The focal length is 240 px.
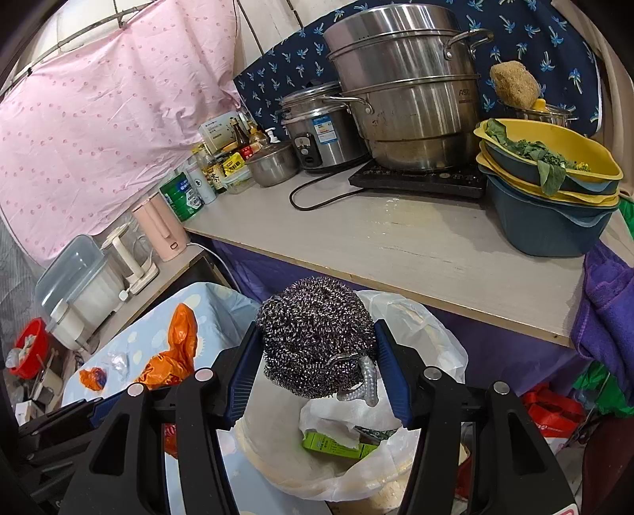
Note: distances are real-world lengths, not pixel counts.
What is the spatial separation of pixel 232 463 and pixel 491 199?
21.99 inches

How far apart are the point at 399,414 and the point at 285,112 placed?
74.8 centimetres

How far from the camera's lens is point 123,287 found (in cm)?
69.6

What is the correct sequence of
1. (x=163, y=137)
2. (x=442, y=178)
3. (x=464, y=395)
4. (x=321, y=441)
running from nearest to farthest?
(x=464, y=395), (x=321, y=441), (x=442, y=178), (x=163, y=137)

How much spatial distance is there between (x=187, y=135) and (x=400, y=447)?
1.285 meters

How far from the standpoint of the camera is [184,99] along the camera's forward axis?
810mm

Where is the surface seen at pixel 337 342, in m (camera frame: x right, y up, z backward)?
(0.007, -0.031, -0.096)

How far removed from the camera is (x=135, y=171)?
767 mm

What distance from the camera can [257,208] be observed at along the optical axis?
0.666 meters

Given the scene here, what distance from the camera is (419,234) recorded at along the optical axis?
0.347m

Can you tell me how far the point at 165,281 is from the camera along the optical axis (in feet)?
2.258

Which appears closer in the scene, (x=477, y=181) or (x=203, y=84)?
(x=477, y=181)

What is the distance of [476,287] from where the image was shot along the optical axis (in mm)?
243

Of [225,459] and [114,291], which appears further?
[114,291]

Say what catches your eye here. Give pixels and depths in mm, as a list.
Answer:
- table (396, 242): 351 mm
- steel wool scrubber (315, 333): 97 mm
- steamer pot (404, 91): 294 mm
- green carton (337, 446): 293 mm

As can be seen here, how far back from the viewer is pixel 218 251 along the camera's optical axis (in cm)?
94.8

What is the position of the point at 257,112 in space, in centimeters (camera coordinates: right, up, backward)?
(-31.1, 77.6, -103.5)

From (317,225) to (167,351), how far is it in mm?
381
